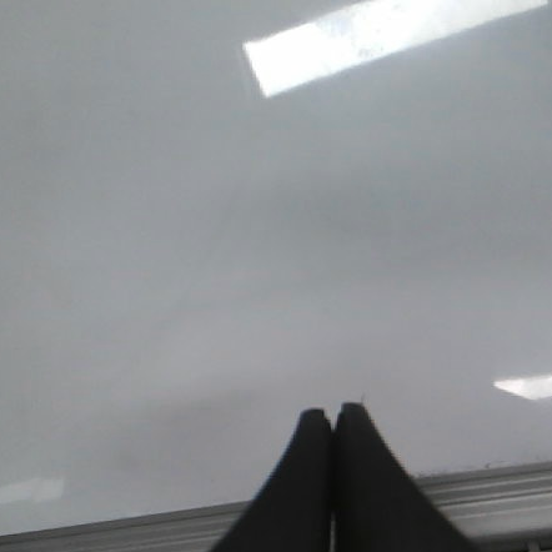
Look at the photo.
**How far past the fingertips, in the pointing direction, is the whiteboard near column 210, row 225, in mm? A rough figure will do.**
~99 millimetres

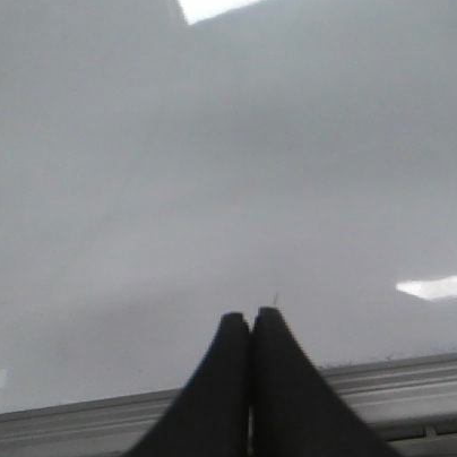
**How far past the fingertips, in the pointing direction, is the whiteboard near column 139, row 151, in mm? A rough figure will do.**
~97 millimetres

